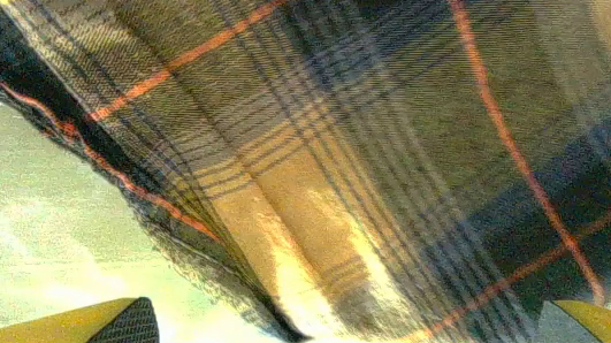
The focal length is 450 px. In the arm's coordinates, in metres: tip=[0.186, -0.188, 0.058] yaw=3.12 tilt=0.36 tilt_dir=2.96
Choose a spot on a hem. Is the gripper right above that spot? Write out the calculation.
Hem: pixel (291, 333)
Spot straight below the gripper: (301, 194)
Offset right in the image ≈ -0.008 m
Offset up in the image ≈ -0.048 m
Image right, in the arm's axes = (cos(yaw), sin(yaw)) = (cos(3.12), sin(3.12)) = (-1.000, 0.022)
Image up, in the arm's axes = (-sin(yaw), cos(yaw)) = (-0.022, -1.000)
Move = offset right × image right + offset up × image up = -0.008 × (-1.000, 0.022) + (-0.048) × (-0.022, -1.000) = (0.009, 0.048) m
Target = tip + move = (0.186, -0.188) + (0.009, 0.048) = (0.195, -0.140) m
Length of the move = √(0.009² + 0.048²) = 0.049 m
Lined up (within 0.02 m)? 0.049 ≥ 0.02, so no
